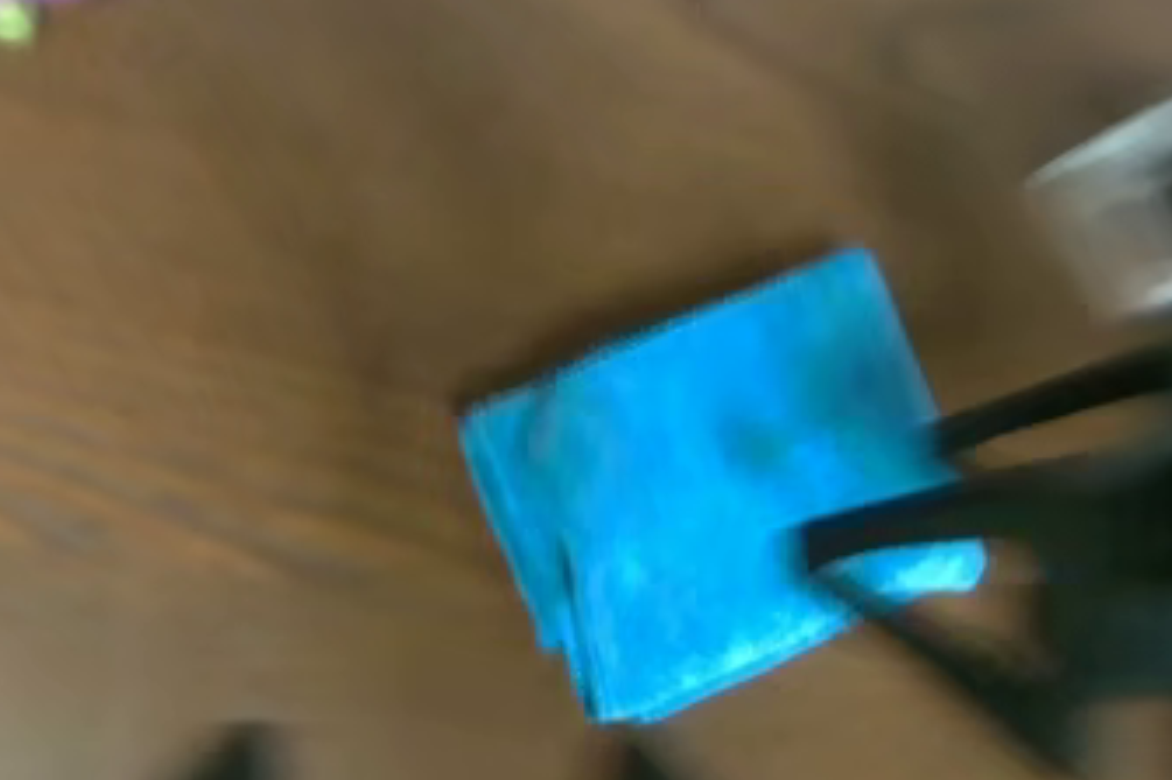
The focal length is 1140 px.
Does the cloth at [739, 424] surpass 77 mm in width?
Yes
